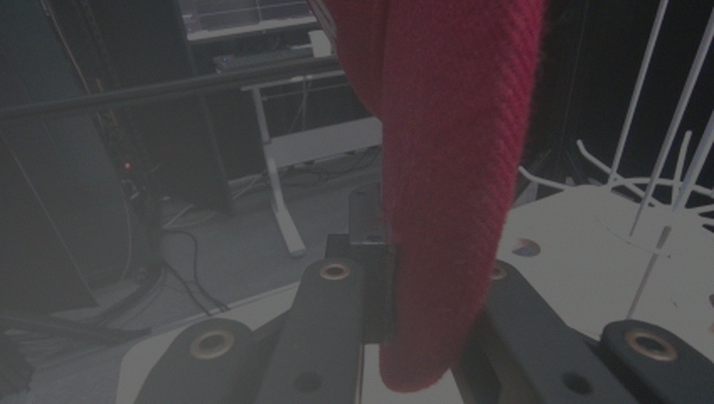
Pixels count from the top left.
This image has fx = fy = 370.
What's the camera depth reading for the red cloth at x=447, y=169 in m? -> 0.06 meters
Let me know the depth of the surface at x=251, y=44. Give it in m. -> 1.42 meters
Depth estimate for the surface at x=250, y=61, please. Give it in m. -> 1.31 meters
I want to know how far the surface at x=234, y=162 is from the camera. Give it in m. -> 2.07 meters
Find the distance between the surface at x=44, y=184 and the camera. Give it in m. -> 1.16 meters
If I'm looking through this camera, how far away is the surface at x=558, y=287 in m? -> 0.47 meters
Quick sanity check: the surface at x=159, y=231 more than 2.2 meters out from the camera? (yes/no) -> no
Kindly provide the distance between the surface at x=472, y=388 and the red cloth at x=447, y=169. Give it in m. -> 0.04 meters
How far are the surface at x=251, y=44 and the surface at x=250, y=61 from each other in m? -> 0.16 meters
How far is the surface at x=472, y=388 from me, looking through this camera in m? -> 0.07 meters
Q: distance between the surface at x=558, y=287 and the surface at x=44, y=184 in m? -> 1.44 meters
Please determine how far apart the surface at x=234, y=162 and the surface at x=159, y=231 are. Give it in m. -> 0.57 meters
